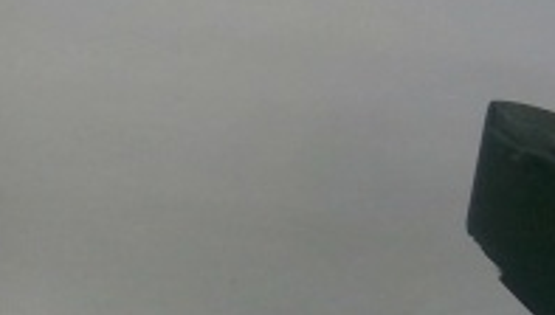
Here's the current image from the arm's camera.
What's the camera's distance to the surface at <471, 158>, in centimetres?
18.6 cm
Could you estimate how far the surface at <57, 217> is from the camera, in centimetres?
17.0 cm
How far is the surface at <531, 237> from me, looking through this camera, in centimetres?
9.0 cm
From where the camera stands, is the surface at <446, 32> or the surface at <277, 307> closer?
the surface at <277, 307>
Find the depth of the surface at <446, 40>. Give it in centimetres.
20.8 cm
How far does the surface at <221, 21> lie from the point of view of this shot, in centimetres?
20.9 cm
